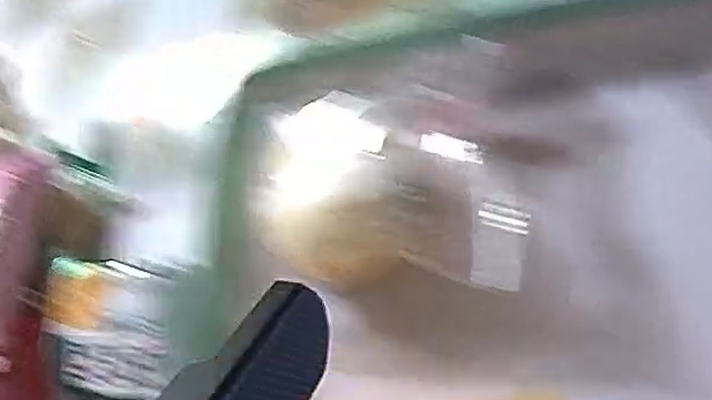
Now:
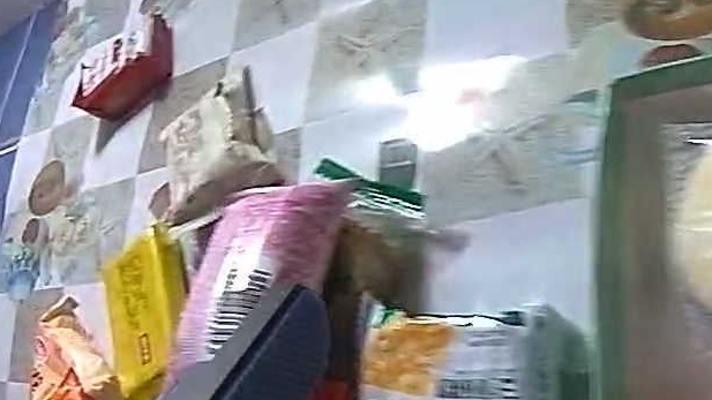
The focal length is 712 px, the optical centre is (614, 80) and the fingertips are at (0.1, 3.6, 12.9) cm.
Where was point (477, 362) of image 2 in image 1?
[133, 306]
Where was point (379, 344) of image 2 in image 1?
[70, 291]
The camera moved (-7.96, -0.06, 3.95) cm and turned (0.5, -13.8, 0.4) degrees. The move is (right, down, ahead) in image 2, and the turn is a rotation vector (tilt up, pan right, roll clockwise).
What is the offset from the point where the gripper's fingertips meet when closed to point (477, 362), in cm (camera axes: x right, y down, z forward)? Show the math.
Match in image 1: (133, 306)
Lens distortion: too large to triangulate
Depth: about 19.8 cm
Right of the camera: about -4.1 cm
Down from the camera: about 8.4 cm
Offset = (right, down, depth) - fingertips = (-4.1, 8.4, 19.8) - (0.1, 3.6, 12.9) = (-4.2, 4.8, 6.9) cm
Between the fingers? no
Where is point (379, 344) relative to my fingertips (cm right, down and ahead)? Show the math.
Match in image 1: (70, 291)
Lens distortion: too large to triangulate
Depth: about 20.9 cm
Right of the camera: about -7.6 cm
Down from the camera: about 8.5 cm
Offset = (right, down, depth) - fingertips = (-7.6, 8.5, 20.9) - (0.1, 3.6, 12.9) = (-7.7, 4.9, 8.0) cm
Between the fingers? no
